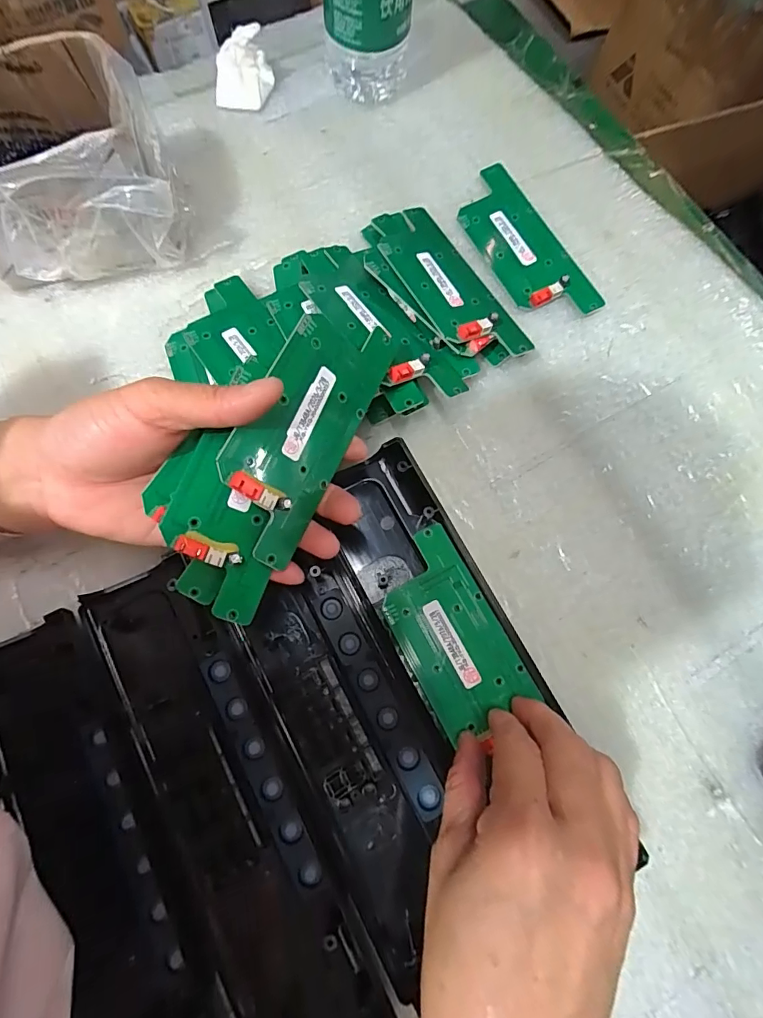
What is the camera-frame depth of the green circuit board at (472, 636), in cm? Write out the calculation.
Edge pixels: (436, 522), (540, 700)
True span across the line of sight ≈ 11.5 cm
Span in the image = √((540 − 436)² + (700 − 522)²) = 206 px
Focal length ≈ 460 px
Depth = focal length × true span / span in the image = 460 × 11.5 / 206 = 25.7 cm
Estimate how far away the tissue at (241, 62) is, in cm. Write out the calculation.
Edge pixels: (247, 24), (247, 112)
True span across the line of sight ≈ 6.5 cm
Span in the image = 112 − 24 = 88 px
Depth = focal length × true span / span in the image = 460 × 6.5 / 88 = 34.0 cm
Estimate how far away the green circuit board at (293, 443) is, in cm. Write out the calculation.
Edge pixels: (378, 327), (251, 556)
True span across the line of sight ≈ 12.5 cm
Span in the image = √((378 − 251)² + (556 − 327)²) = 262 px
Depth = focal length × true span / span in the image = 460 × 12.5 / 262 = 21.9 cm
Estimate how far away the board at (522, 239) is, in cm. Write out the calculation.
Edge pixels: (480, 172), (587, 314)
True span across the line of sight ≈ 12.7 cm
Span in the image = √((587 − 480)² + (314 − 172)²) = 178 px
Depth = focal length × true span / span in the image = 460 × 12.7 / 178 = 32.8 cm
